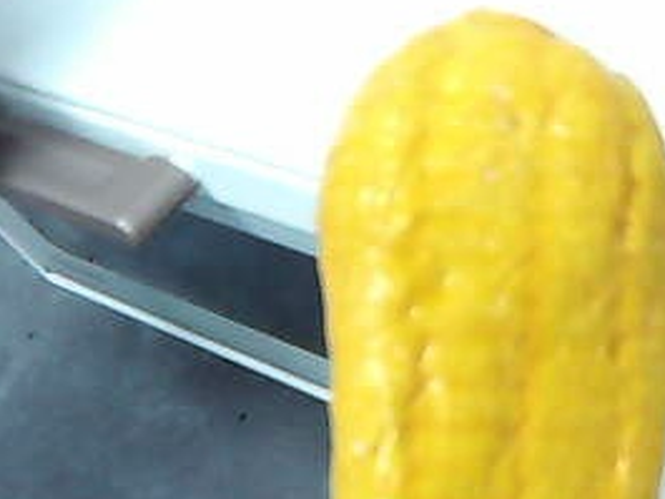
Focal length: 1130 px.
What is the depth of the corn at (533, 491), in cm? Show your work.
Real span ≈ 3.2 cm
Endpoints: (331, 488), (657, 493)
Apparent span = √((657 - 331)² + (493 - 488)²) = 326 px
Distance = focal length × real span / apparent span = 1130 × 3.2 / 326 = 11.1 cm
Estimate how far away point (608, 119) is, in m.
0.108
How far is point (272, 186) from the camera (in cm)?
31.8
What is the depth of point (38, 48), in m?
0.373
